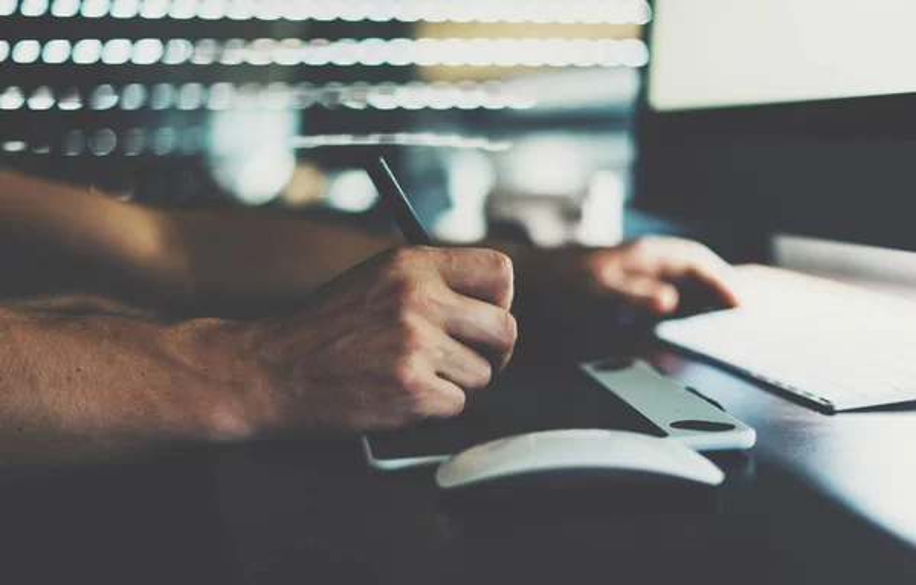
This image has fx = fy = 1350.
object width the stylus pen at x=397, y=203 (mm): 11
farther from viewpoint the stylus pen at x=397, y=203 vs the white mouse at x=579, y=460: stylus pen
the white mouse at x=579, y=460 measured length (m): 0.103
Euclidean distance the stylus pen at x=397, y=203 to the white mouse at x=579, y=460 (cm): 22.1
